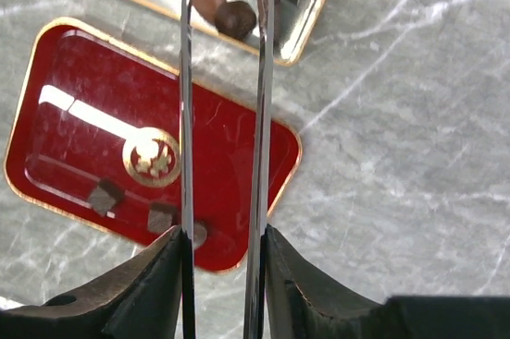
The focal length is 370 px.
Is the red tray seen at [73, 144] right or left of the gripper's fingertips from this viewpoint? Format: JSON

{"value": "left"}

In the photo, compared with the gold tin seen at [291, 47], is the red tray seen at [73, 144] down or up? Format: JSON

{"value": "down"}

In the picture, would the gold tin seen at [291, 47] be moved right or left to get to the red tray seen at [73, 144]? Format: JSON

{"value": "left"}

